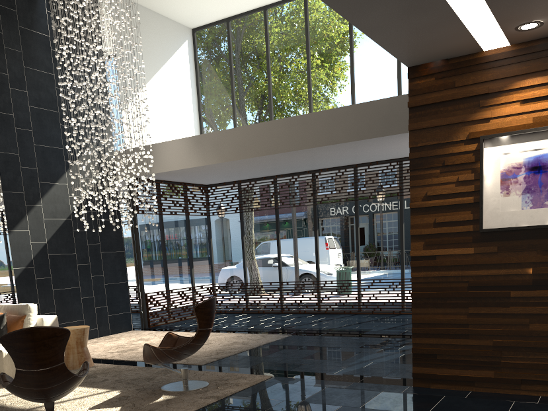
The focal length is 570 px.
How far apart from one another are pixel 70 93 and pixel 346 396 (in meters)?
6.31

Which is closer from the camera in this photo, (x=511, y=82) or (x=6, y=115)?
(x=511, y=82)

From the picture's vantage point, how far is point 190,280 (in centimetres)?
1212

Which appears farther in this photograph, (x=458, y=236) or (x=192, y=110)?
(x=192, y=110)

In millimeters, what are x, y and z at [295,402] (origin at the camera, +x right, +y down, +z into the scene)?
(196, 1704, 4792)

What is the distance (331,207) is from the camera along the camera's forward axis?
1140cm

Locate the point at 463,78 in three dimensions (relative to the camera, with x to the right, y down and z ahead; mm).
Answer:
(1542, -995, 5098)

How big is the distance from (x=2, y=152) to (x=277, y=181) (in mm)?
5189

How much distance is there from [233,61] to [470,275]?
878 centimetres

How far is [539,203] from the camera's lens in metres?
4.70

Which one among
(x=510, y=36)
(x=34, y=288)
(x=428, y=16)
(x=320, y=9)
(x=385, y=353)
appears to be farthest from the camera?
(x=320, y=9)

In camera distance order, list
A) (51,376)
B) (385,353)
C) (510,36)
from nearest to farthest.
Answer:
(51,376) < (510,36) < (385,353)

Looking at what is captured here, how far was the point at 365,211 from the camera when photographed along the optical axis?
1105 cm

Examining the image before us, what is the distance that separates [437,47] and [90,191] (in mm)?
5977

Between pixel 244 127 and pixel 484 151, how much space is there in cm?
527

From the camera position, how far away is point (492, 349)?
15.8 ft

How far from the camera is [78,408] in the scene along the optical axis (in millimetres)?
4987

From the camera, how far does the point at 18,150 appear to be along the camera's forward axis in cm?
899

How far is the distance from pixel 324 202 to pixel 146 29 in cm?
464

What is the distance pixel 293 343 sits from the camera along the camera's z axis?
315 inches

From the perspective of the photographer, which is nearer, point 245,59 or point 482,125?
point 482,125

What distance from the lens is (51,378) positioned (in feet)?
12.9

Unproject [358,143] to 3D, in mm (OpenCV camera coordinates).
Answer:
(1237, -869, 8880)
